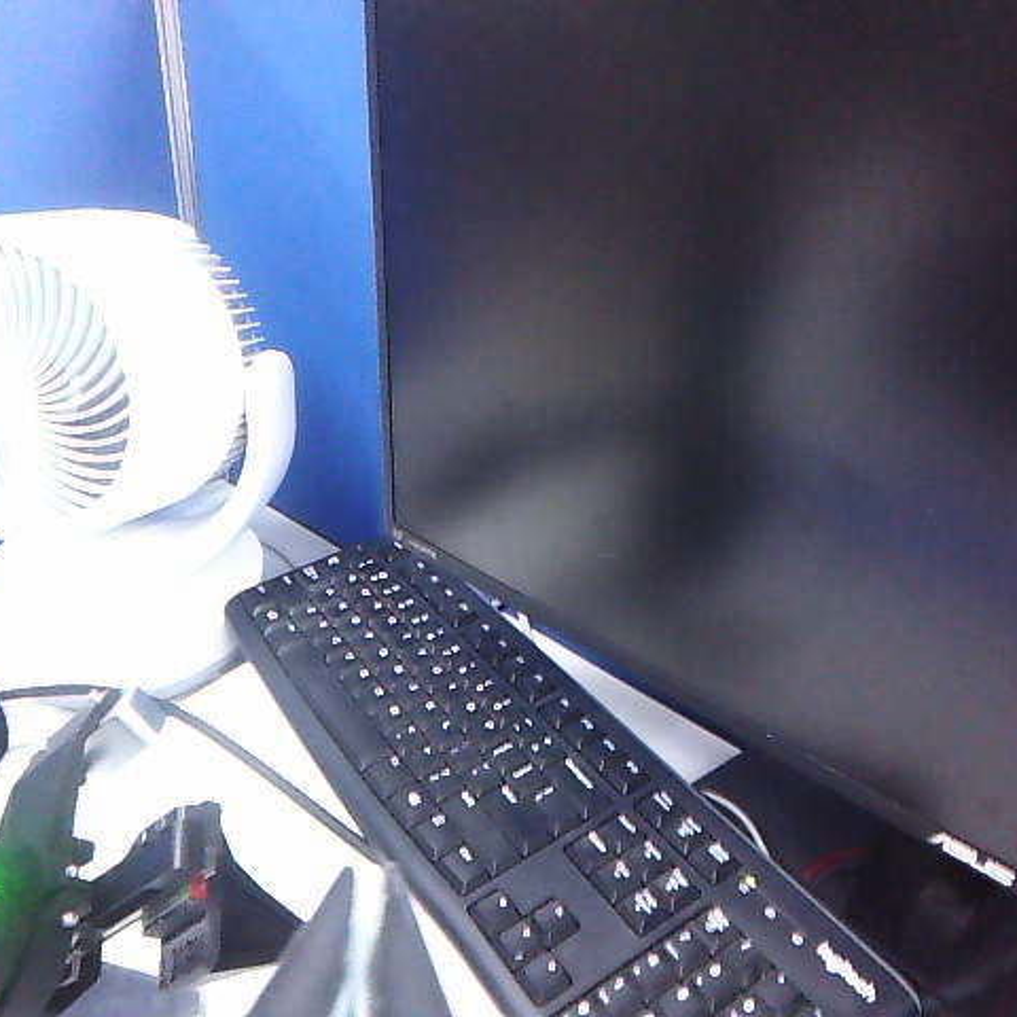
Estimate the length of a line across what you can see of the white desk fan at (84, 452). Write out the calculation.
Actual size ~ 29.7 cm
Edges: (84, 210), (84, 679)
Size in the image = 679 - 210 = 469 px
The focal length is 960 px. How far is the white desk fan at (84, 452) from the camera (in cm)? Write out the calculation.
Depth = focal length * actual size / size in the image = 960 * 29.7 / 469 = 60.8 cm
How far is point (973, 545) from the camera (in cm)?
30.5
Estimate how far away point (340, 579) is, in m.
0.674
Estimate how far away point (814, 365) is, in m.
0.318
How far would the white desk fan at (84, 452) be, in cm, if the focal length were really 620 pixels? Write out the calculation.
Depth = focal length * actual size / size in the image = 620 * 29.7 / 469 = 39.3 cm
